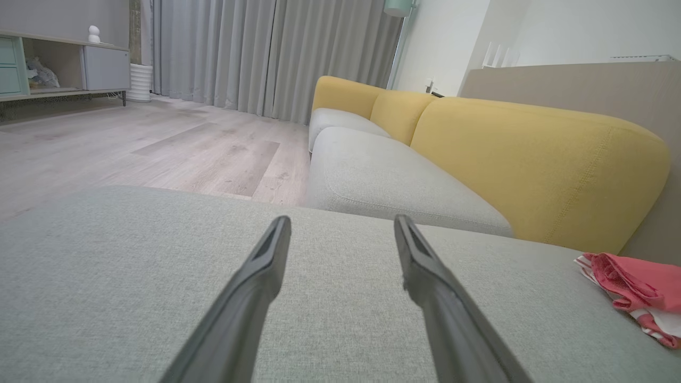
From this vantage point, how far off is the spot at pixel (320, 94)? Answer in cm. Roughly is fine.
Its depth is about 270 cm.
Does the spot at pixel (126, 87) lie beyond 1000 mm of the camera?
Yes
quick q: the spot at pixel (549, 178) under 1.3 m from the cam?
Yes
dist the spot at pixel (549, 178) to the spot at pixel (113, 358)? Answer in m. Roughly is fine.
My estimate is 0.92 m.
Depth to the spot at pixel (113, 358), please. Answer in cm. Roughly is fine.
It's roughly 16 cm from the lens.
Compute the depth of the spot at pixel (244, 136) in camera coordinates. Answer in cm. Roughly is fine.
Estimated at 222 cm.
